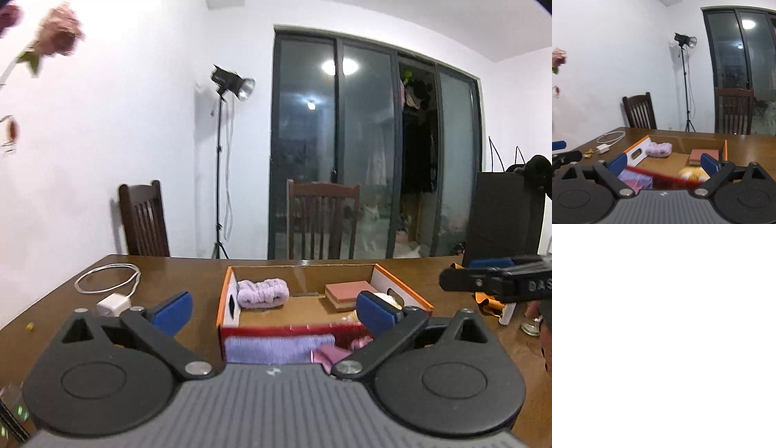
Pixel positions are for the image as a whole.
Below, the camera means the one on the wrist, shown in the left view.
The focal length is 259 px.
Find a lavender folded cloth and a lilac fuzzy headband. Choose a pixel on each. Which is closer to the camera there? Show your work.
Lavender folded cloth: pixel (276, 348), depth ≈ 29.6 cm
Lilac fuzzy headband: pixel (262, 292), depth ≈ 48.4 cm
Comparison: 29.6 < 48.4
Answer: lavender folded cloth
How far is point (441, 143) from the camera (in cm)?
208.1
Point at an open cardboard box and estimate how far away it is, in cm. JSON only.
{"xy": [225, 303], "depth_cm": 38.6}
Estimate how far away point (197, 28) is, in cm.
146.1
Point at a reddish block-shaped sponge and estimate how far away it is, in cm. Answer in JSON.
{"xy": [346, 291], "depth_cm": 50.0}
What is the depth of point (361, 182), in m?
2.21
